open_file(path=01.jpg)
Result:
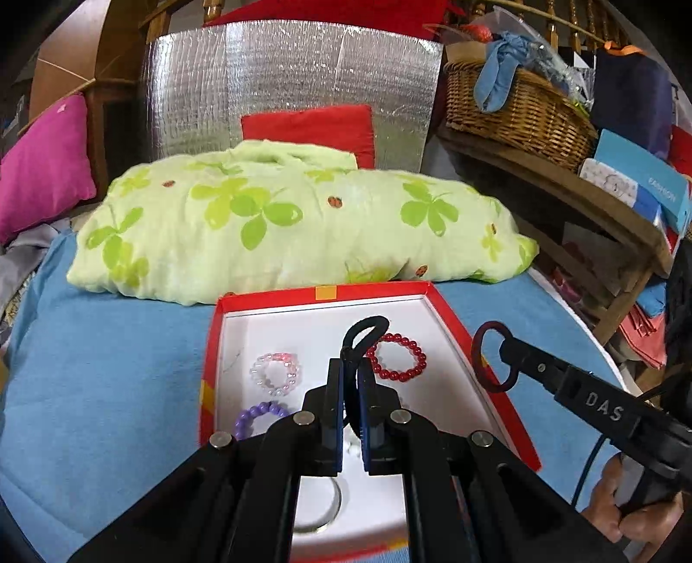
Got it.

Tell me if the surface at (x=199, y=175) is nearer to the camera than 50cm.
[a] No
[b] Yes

[b]

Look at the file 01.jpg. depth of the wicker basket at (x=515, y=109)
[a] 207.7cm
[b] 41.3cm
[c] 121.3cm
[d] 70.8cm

[b]

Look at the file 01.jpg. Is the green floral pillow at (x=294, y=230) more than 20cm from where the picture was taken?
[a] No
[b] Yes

[b]

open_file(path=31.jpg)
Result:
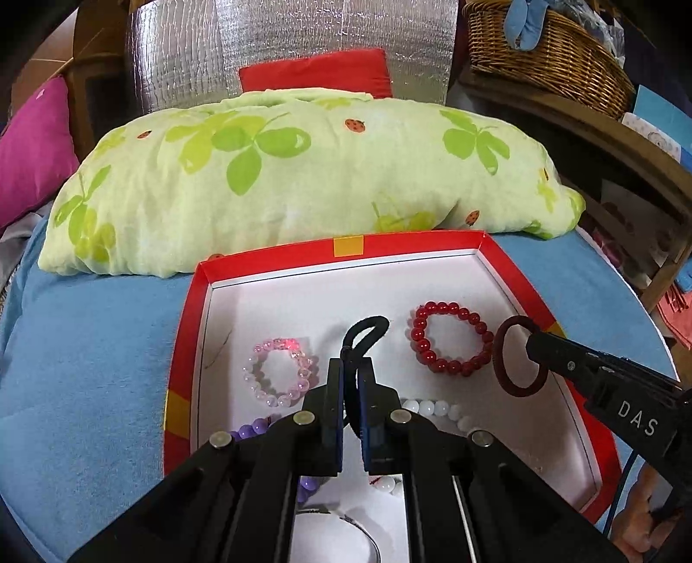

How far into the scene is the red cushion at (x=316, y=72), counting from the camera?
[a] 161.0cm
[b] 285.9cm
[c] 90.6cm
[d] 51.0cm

[d]

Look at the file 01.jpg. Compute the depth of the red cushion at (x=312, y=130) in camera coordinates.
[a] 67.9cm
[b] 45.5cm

[a]

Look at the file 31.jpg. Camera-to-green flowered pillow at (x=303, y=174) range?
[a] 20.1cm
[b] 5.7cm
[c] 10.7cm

[a]

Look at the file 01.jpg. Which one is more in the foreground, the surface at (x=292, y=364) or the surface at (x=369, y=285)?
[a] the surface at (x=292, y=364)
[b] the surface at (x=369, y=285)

[a]

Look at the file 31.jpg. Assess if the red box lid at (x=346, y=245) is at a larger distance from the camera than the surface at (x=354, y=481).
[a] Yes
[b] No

[a]

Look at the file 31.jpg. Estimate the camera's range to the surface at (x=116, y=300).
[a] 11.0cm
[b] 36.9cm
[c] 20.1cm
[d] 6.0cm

[c]

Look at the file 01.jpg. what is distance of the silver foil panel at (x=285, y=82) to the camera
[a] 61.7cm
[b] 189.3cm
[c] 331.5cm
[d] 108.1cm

[a]

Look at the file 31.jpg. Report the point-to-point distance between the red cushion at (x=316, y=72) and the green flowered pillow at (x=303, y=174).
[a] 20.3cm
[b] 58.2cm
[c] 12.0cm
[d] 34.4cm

[b]

